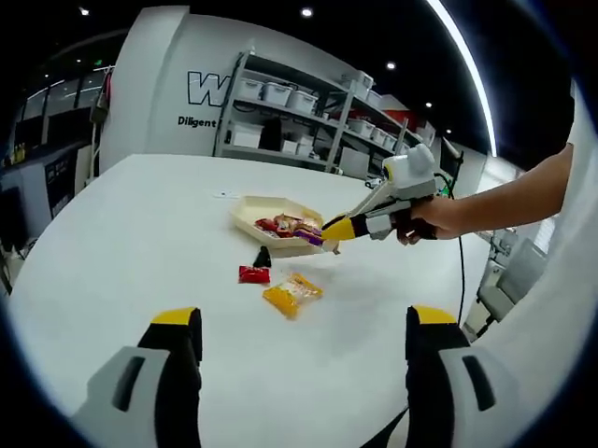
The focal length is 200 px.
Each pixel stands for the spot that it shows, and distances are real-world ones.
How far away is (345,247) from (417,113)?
5.123 metres

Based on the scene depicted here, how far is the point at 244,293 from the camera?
9.66 inches

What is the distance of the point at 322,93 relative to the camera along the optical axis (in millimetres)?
2622

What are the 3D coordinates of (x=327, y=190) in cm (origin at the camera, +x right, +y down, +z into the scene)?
(11.3, -15.1, 89.7)

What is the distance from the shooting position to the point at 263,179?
0.783 meters

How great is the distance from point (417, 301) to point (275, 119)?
9.114 feet

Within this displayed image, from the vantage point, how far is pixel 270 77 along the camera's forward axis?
7.043 feet

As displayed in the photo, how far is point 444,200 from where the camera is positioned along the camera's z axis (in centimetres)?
23.8

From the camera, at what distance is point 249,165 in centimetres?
97.4

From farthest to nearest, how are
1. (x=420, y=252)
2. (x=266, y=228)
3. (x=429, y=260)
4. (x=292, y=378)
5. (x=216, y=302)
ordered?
(x=420, y=252) > (x=429, y=260) > (x=266, y=228) > (x=216, y=302) > (x=292, y=378)

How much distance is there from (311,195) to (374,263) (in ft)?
1.361

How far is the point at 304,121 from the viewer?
2.702 metres

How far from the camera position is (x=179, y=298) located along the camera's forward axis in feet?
0.653

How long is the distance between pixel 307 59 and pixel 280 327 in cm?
328.3

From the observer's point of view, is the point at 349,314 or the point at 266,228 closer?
the point at 349,314

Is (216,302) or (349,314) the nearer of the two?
(216,302)

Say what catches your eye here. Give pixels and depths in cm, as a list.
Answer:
- yellow wrapped packet (292, 294): 25.4 cm
- white round table (140, 243): 25.1 cm

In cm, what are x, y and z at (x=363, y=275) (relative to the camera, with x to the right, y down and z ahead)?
(11.6, 9.9, 35.6)
